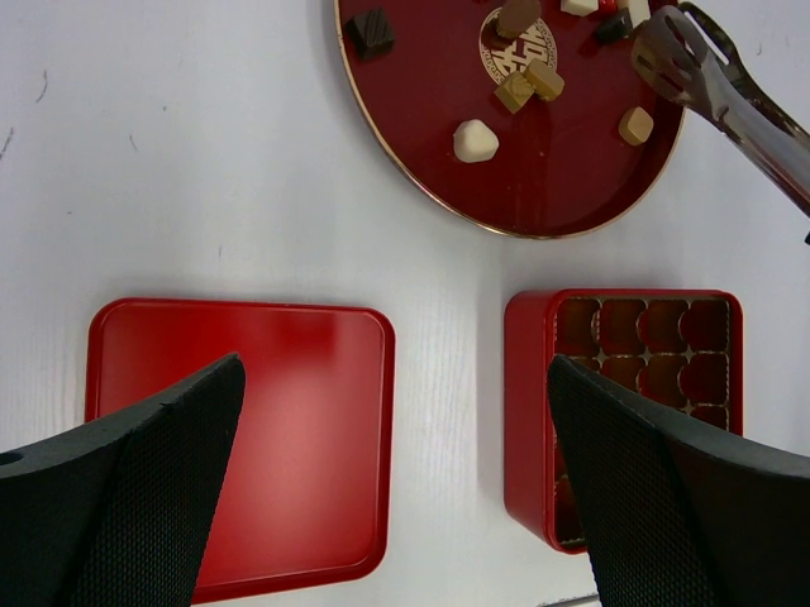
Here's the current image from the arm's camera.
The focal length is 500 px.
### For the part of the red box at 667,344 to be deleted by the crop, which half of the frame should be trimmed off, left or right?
right

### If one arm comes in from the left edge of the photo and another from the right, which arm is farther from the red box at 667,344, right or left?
left

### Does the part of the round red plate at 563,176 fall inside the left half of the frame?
no

